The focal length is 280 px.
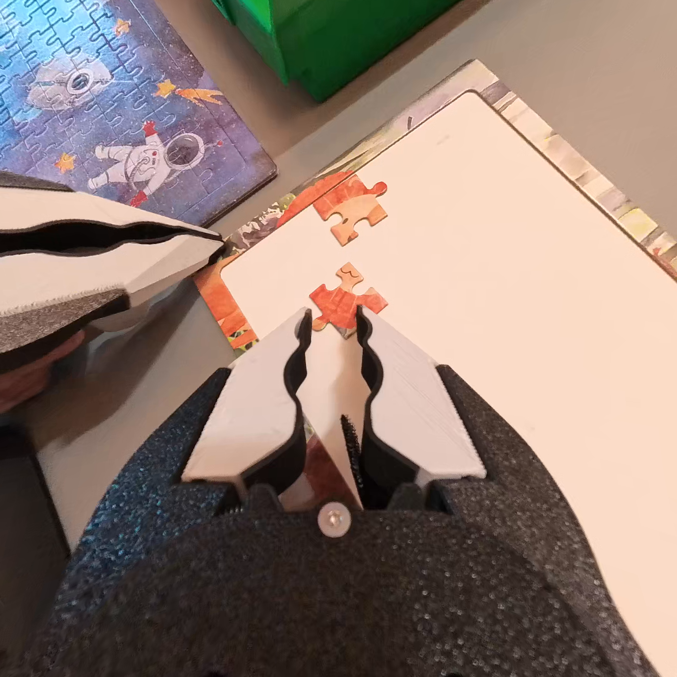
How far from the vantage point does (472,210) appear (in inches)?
6.19

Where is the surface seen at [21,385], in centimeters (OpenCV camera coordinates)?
(-16.1, 2.4, 14.4)

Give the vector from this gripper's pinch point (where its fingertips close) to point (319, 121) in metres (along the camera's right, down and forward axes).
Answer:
(-0.011, -0.123, 0.029)

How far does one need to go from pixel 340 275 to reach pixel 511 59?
16.4cm

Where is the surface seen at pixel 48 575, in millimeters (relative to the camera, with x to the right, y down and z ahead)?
(-153, 125, 149)

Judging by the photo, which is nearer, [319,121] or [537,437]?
[537,437]

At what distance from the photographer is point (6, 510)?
0.507 ft

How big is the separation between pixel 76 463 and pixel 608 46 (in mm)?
389

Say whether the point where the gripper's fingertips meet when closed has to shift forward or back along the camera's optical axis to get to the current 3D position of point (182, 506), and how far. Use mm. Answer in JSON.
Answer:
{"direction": "back", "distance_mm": 95}

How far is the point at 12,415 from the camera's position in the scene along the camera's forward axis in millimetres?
181

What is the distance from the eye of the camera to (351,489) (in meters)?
0.144

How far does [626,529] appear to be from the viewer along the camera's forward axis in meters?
0.124

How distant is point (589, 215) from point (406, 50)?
5.91 inches

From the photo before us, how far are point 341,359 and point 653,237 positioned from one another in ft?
0.548

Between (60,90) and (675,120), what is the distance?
0.397 m

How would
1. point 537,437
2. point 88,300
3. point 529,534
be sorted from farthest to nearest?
point 537,437, point 88,300, point 529,534

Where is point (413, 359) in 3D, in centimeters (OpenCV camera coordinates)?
(2.6, 0.7, 9.7)

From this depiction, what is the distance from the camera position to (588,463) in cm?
13.0

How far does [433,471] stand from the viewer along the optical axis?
63 mm

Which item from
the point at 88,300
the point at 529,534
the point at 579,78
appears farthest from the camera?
the point at 579,78

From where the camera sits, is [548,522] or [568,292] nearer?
[548,522]

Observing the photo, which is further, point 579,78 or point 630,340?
point 579,78

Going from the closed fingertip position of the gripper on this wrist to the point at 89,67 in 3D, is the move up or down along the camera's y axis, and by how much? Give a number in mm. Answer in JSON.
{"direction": "up", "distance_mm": 187}

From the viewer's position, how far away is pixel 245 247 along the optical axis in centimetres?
17.5

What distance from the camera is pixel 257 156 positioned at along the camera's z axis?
18.0 centimetres

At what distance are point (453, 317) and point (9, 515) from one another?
0.262m

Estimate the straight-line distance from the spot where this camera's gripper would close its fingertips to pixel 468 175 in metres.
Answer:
0.108
